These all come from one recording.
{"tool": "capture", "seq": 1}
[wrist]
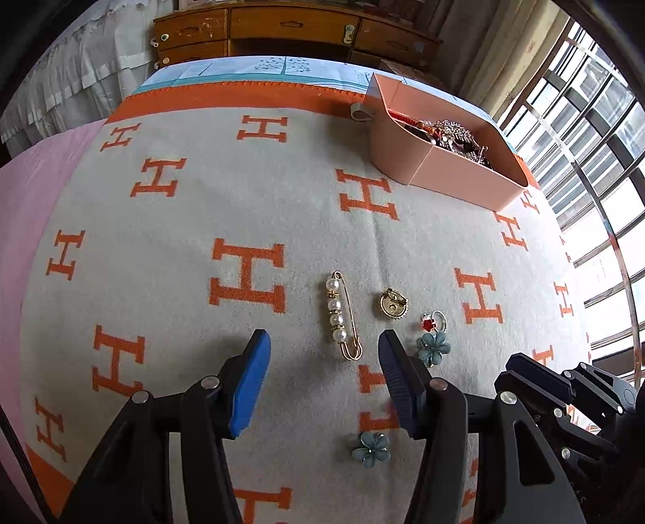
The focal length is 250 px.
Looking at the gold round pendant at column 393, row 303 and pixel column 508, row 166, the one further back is pixel column 508, row 166.
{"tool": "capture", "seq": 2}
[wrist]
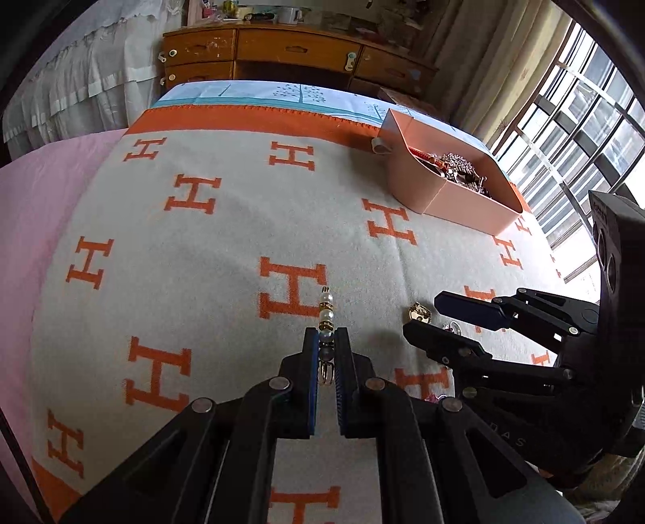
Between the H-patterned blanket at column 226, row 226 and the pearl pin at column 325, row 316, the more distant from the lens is the H-patterned blanket.
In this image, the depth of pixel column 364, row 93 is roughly 852 mm.
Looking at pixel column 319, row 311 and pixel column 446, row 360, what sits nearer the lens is pixel column 446, row 360.
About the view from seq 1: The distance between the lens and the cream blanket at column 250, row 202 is 167 mm.
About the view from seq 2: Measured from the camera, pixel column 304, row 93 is 332 mm away.
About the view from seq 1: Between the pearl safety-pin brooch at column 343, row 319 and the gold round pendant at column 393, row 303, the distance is 34 mm.
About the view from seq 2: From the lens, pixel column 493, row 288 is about 208 mm away.
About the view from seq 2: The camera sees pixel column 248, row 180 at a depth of 205 mm.
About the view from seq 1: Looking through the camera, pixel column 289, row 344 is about 135 mm away.
